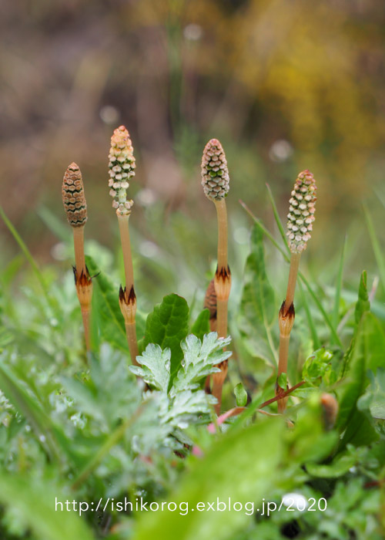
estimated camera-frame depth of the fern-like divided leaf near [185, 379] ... 25.6 centimetres
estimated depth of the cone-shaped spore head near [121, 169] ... 25.3 centimetres
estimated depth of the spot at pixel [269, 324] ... 32.4 centimetres
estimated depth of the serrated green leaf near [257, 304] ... 32.2 centimetres
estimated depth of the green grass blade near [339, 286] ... 31.6 centimetres
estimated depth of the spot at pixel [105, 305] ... 31.0 centimetres
